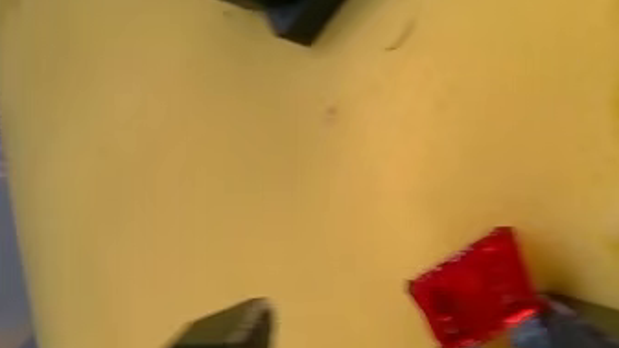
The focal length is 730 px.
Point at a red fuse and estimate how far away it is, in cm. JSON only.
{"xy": [478, 297], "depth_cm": 9.9}
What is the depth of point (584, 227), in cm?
9.5
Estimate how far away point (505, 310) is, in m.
0.10
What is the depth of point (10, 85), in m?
0.26
